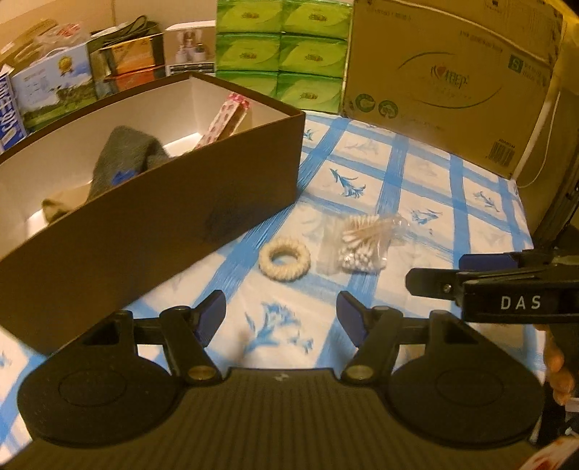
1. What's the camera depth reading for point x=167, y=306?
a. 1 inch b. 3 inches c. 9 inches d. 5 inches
c
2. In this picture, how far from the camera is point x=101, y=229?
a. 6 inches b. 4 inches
a
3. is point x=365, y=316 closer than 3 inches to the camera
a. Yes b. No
b
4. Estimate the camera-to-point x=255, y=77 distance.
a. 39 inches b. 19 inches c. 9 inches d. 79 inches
b
